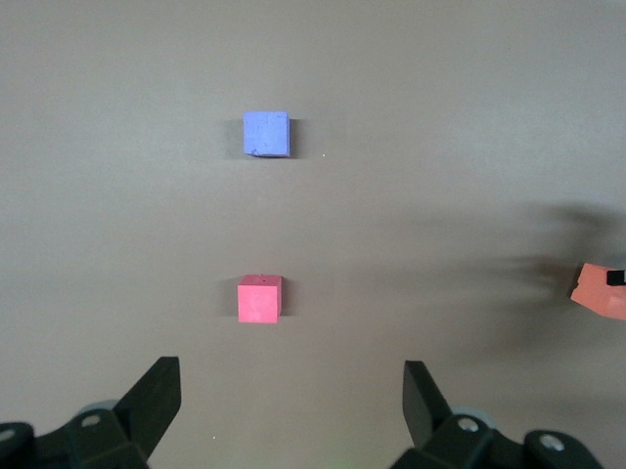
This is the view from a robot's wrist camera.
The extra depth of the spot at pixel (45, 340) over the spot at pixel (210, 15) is 9 centimetres.
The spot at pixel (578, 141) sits 59 centimetres from the camera.
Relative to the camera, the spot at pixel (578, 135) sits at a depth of 59 centimetres.
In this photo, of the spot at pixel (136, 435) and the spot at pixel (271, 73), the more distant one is the spot at pixel (271, 73).
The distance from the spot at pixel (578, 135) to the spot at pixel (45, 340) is 94 centimetres.
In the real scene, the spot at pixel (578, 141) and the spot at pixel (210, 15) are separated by 60 centimetres, point to point.
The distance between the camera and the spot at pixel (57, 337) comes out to 65 centimetres.
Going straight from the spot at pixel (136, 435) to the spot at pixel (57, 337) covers 67 centimetres.
